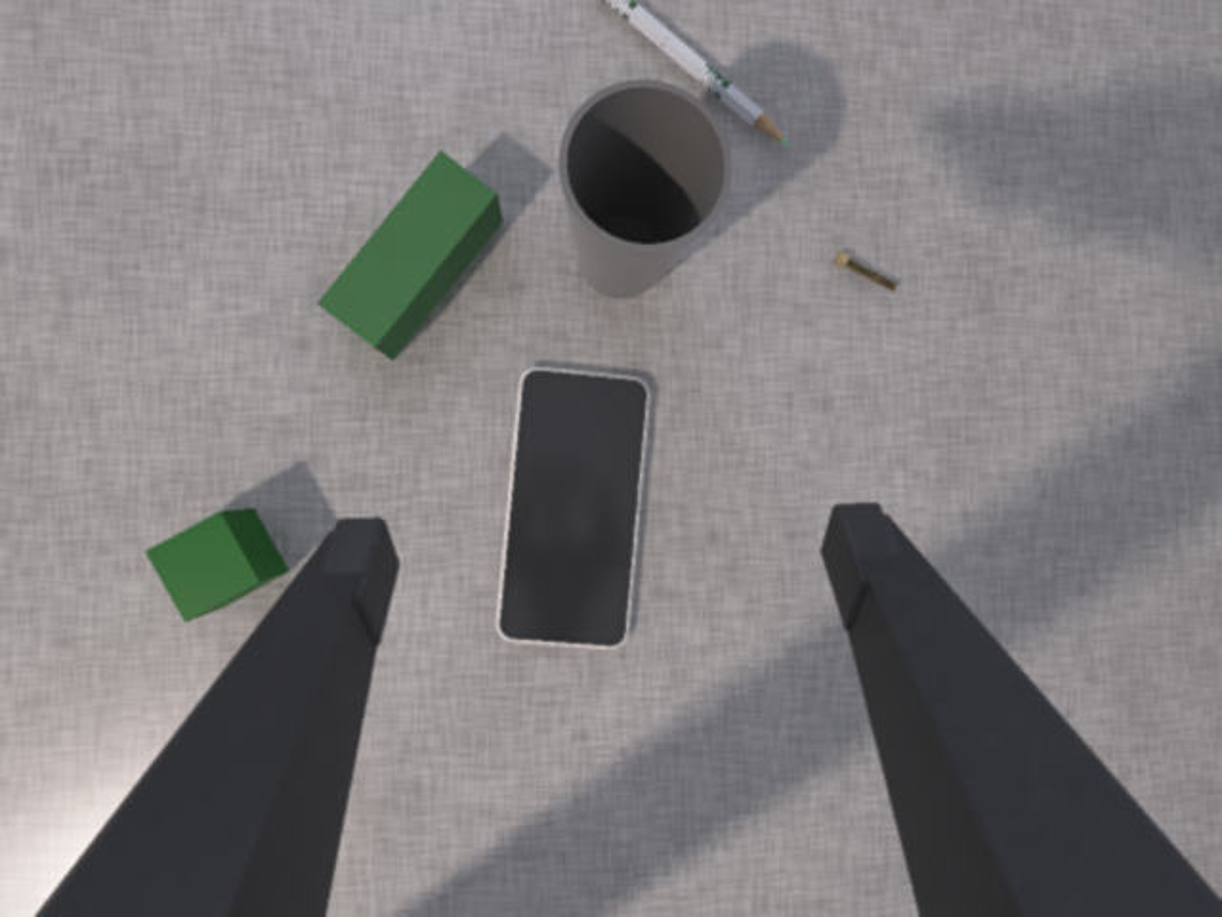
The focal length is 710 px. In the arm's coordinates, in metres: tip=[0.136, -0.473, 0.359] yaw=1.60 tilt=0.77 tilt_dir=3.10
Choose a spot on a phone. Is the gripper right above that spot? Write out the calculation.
Phone: pixel (573, 509)
Going straight down, the gripper lands at: (572, 493)
Error right in the picture ≈ 0.001 m
Error up in the picture ≈ -0.008 m
Picture right, in the arm's axes = (cos(yaw), sin(yaw)) = (cos(1.60), sin(1.60)) = (-0.029, 1.000)
Picture up, in the arm's axes = (-sin(yaw), cos(yaw)) = (-1.000, -0.029)
Move = error right × picture right + error up × picture up = 0.001 × (-0.029, 1.000) + (-0.008) × (-1.000, -0.029) = (0.008, 0.001) m
New position = tip + move = (0.136, -0.473) + (0.008, 0.001) = (0.144, -0.472) m
Distance to move = √(0.008² + 0.001²) = 0.008 m
Lined up (within 0.02 m)? 0.008 < 0.02, so yes
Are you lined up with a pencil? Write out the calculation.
Pencil: pixel (697, 67)
Going straight down, the gripper lands at: (572, 493)
Error right in the picture ≈ 0.074 m
Error up in the picture ≈ 0.222 m
Picture right, in the arm's axes = (cos(yaw), sin(yaw)) = (cos(1.60), sin(1.60)) = (-0.029, 1.000)
Picture up, in the arm's axes = (-sin(yaw), cos(yaw)) = (-1.000, -0.029)
Move = error right × picture right + error up × picture up = 0.074 × (-0.029, 1.000) + 0.222 × (-1.000, -0.029) = (-0.224, 0.068) m
New position = tip + move = (0.136, -0.473) + (-0.224, 0.068) = (-0.088, -0.405) m
Distance to move = √((-0.224)² + 0.068²) = 0.234 m
Lined up (within 0.02 m)? 0.234 ≥ 0.02, so no
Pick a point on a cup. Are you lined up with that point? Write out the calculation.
Cup: pixel (640, 182)
Going straight down, the gripper lands at: (572, 493)
Error right in the picture ≈ 0.036 m
Error up in the picture ≈ 0.148 m
Picture right, in the arm's axes = (cos(yaw), sin(yaw)) = (cos(1.60), sin(1.60)) = (-0.029, 1.000)
Picture up, in the arm's axes = (-sin(yaw), cos(yaw)) = (-1.000, -0.029)
Move = error right × picture right + error up × picture up = 0.036 × (-0.029, 1.000) + 0.148 × (-1.000, -0.029) = (-0.149, 0.032) m
New position = tip + move = (0.136, -0.473) + (-0.149, 0.032) = (-0.013, -0.441) m
Distance to move = √((-0.149)² + 0.032²) = 0.152 m
Lined up (within 0.02 m)? 0.152 ≥ 0.02, so no
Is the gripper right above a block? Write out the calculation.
Block: pixel (415, 256)
Going straight down, the gripper lands at: (572, 493)
Error right in the picture ≈ -0.071 m
Error up in the picture ≈ 0.114 m
Picture right, in the arm's axes = (cos(yaw), sin(yaw)) = (cos(1.60), sin(1.60)) = (-0.029, 1.000)
Picture up, in the arm's axes = (-sin(yaw), cos(yaw)) = (-1.000, -0.029)
Move = error right × picture right + error up × picture up = -0.071 × (-0.029, 1.000) + 0.114 × (-1.000, -0.029) = (-0.112, -0.074) m
New position = tip + move = (0.136, -0.473) + (-0.112, -0.074) = (0.024, -0.547) m
Distance to move = √((-0.112)² + (-0.074)²) = 0.134 m
Lined up (within 0.02 m)? 0.134 ≥ 0.02, so no
